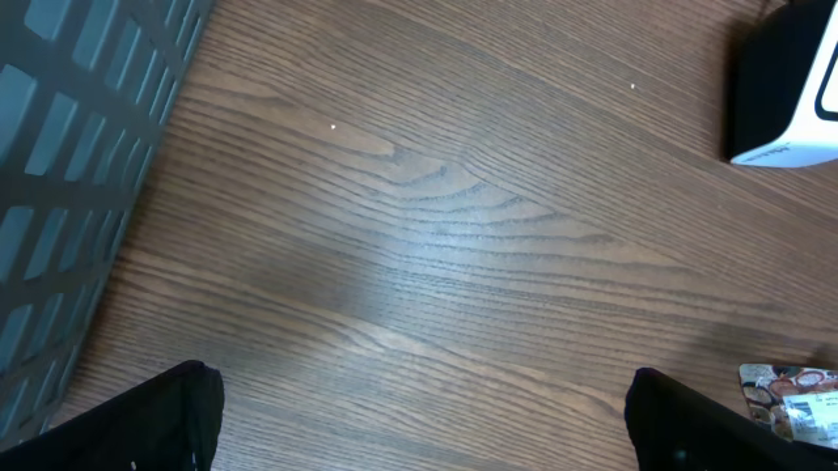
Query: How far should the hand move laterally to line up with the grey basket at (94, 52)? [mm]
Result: Left by 104 millimeters.
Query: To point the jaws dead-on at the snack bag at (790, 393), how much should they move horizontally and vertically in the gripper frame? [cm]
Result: Right by 31 centimeters, down by 20 centimeters.
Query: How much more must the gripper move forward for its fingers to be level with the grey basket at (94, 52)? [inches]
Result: About 3 inches.
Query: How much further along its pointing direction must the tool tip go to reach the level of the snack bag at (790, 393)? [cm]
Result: About 19 centimeters.
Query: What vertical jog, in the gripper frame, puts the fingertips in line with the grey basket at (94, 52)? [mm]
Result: Up by 66 millimeters.
